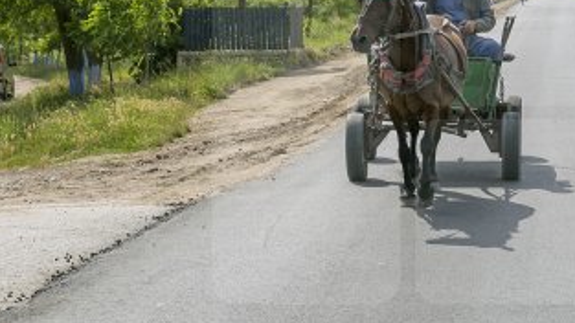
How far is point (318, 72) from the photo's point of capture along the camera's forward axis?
33725 mm

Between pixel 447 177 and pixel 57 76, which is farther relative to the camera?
pixel 57 76

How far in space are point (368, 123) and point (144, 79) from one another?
64.1ft

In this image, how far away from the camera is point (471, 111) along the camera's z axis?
12026 millimetres

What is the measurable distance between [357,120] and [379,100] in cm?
32

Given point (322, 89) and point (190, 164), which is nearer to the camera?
point (190, 164)

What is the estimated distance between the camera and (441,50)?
37.6 feet

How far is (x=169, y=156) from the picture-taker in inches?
700

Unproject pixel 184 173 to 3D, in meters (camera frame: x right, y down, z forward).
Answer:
(-1.23, 0.14, 15.91)

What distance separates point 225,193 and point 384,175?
1720mm

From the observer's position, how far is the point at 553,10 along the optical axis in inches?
2752

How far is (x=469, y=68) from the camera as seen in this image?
1300cm

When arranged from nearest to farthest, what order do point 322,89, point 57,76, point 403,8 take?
point 403,8 → point 322,89 → point 57,76

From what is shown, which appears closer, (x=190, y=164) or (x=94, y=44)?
(x=190, y=164)

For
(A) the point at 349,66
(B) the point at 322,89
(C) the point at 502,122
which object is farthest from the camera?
(A) the point at 349,66

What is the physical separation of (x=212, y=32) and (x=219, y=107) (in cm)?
1315

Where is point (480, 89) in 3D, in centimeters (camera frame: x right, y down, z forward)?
(194, -73, 1302)

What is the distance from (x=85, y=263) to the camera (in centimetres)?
989

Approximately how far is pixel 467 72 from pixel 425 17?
1869 millimetres

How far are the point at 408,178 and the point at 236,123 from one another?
10.3 metres

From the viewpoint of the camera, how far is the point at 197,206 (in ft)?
41.4

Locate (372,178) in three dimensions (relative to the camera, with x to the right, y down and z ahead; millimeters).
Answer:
(881, 182, 13594)

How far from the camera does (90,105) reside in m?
25.5
